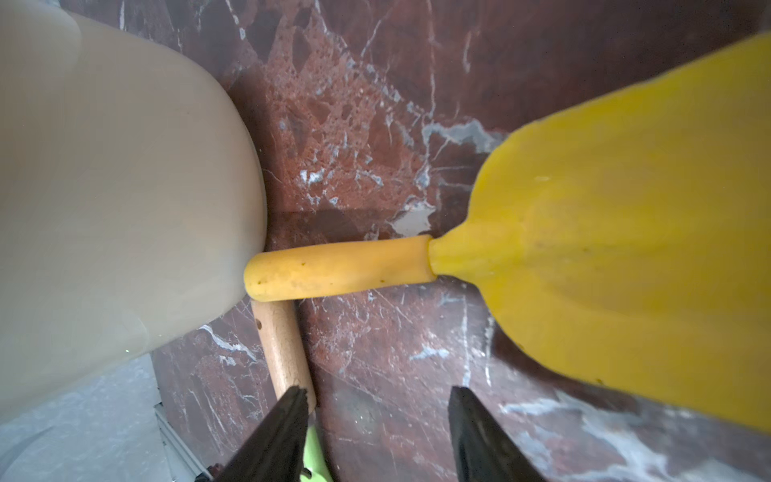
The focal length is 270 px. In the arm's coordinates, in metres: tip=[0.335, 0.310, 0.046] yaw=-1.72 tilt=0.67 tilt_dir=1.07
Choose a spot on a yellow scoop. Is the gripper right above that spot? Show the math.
Yellow scoop: at (611, 242)
Where the gripper would land: (427, 345)
Error right in the image ~ 0.055 m
Error up in the image ~ 0.055 m
Image right, in the arm's axes = (cos(yaw), sin(yaw)) = (cos(-1.72), sin(-1.72)) = (-0.149, -0.989)
Image up, in the arm's axes = (-sin(yaw), cos(yaw)) = (0.989, -0.149)
Move = error right * image right + error up * image up = 0.055 * (-0.149, -0.989) + 0.055 * (0.989, -0.149) = (0.046, -0.063) m
New position = tip + move = (0.335, 0.310) + (0.046, -0.063) = (0.381, 0.247) m
Distance to move = sqrt(0.046**2 + (-0.063)**2) = 0.078 m
Lined up (within 0.02 m)? 0.078 >= 0.02, so no
